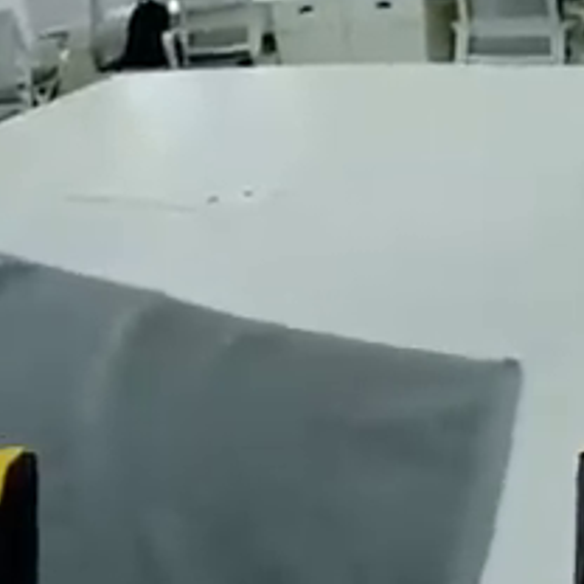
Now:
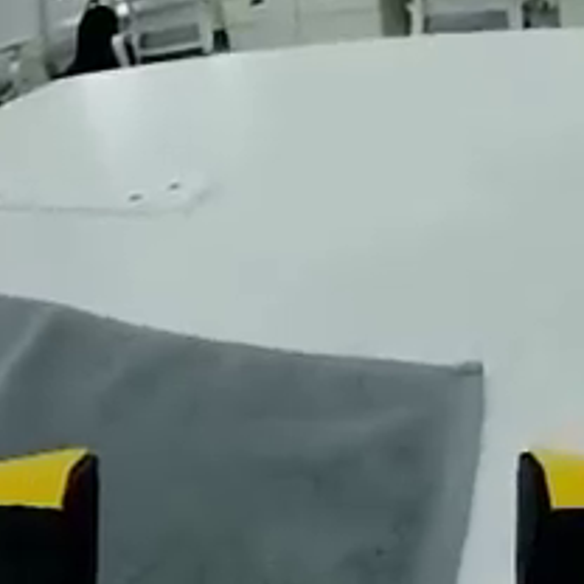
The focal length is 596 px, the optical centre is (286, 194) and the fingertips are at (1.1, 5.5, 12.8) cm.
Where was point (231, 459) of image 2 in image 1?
[305, 427]
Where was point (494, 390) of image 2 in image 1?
[528, 385]
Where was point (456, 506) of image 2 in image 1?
[488, 494]
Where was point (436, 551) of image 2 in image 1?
[471, 539]
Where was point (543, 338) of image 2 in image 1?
[567, 344]
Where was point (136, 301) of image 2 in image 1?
[218, 291]
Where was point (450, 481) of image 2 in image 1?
[485, 468]
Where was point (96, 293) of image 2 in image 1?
[172, 279]
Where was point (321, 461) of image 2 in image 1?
[381, 436]
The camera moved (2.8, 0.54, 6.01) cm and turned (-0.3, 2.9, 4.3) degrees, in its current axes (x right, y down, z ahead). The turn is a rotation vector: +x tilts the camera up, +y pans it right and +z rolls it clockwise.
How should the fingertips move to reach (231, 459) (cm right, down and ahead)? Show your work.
Same point in image 1: (305, 427)
Lens distortion: too large to triangulate
Estimated depth: about 21.7 cm
Right of the camera: about -2.2 cm
Down from the camera: about 10.4 cm
From the fingertips = (right, down, depth) - fingertips = (-2.2, 10.4, 21.7) - (1.1, 5.5, 12.8) = (-3.3, 4.9, 8.9) cm
Would the fingertips close on that exact spot? no
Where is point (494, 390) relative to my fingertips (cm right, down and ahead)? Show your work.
Same point in image 1: (528, 385)
Lens distortion: too large to triangulate
Estimated depth: about 22.2 cm
Right of the camera: about 8.5 cm
Down from the camera: about 8.0 cm
From the fingertips = (right, down, depth) - fingertips = (8.5, 8.0, 22.2) - (1.1, 5.5, 12.8) = (7.4, 2.5, 9.4) cm
Would the fingertips close on that exact spot? no
